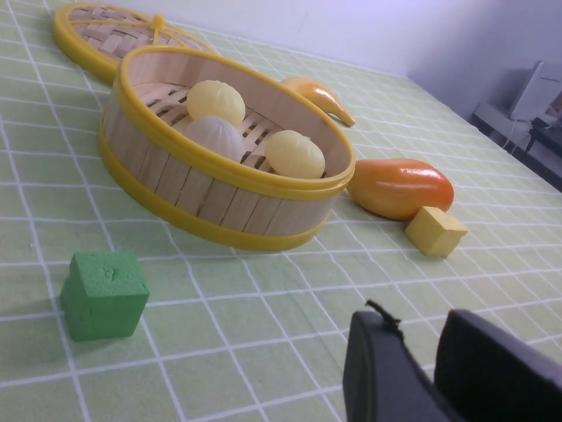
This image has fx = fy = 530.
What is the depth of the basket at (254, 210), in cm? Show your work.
Actual span: about 19.3 cm
Edge pixels: (110, 97), (332, 204)
Span in pixels = sqrt((332 - 110)^2 + (204 - 97)^2) = 246 px
Distance from the camera = focal length * actual span / span in pixels = 530 * 19.3 / 246 = 41.6 cm
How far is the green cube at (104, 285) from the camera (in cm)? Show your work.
Actual span: about 4.6 cm
Edge pixels: (104, 253), (105, 338)
Span in pixels = sqrt((105 - 104)^2 + (338 - 253)^2) = 85 px
Distance from the camera = focal length * actual span / span in pixels = 530 * 4.6 / 85 = 28.7 cm
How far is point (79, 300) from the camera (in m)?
0.274
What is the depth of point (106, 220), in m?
0.369
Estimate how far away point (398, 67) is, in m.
1.094
